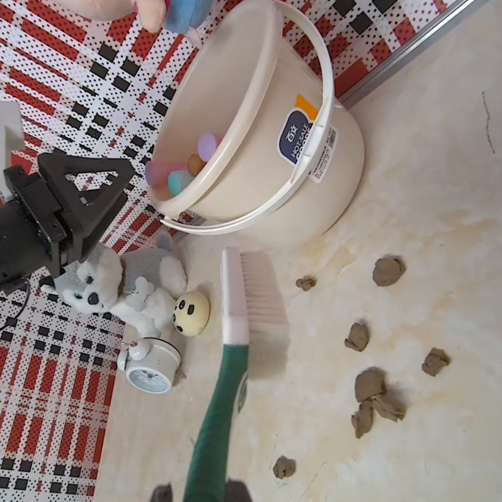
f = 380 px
Prompt: Planning a pinch grasp on the alarm clock seen at (149, 360): how wide is it?
Response: 93 millimeters

Prompt: How far does the alarm clock seen at (149, 360) sit from the brush seen at (254, 311)?
Response: 430 millimeters

